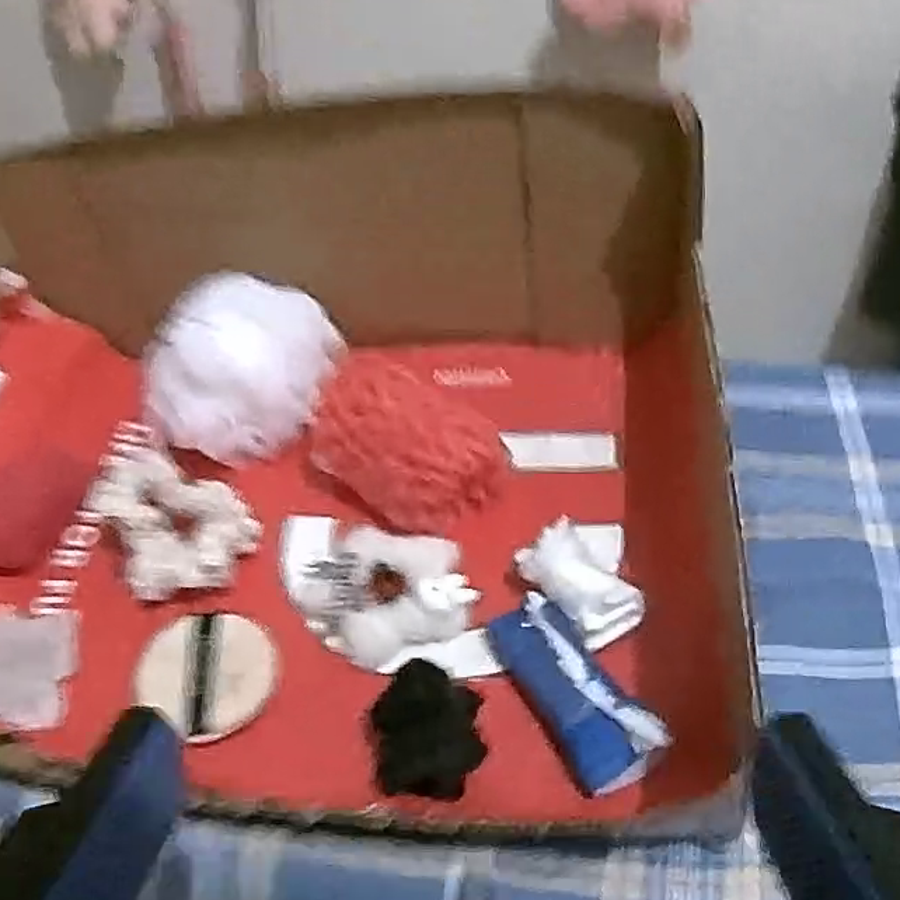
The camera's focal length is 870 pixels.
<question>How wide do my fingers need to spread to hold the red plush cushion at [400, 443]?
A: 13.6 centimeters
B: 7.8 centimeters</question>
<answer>B: 7.8 centimeters</answer>
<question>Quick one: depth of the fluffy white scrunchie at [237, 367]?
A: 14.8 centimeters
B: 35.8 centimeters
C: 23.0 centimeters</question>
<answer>B: 35.8 centimeters</answer>
